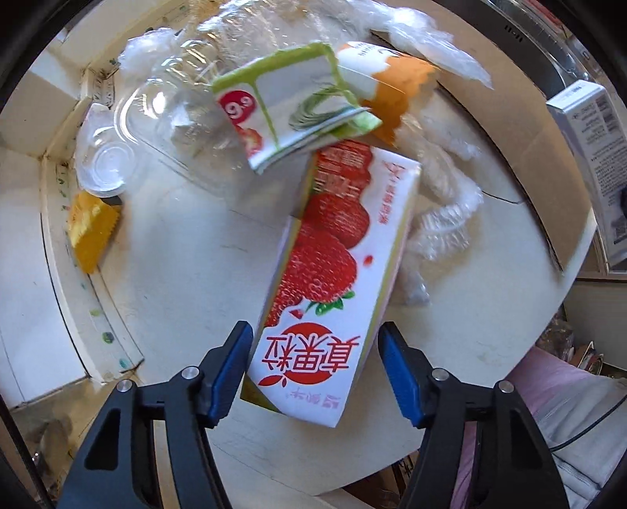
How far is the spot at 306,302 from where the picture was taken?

around 92 millimeters

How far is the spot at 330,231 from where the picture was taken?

around 94 millimeters

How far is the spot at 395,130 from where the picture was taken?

around 118 millimeters

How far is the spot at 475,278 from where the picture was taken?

around 117 millimeters

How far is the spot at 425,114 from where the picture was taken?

around 119 millimeters

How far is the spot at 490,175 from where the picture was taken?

around 116 millimeters

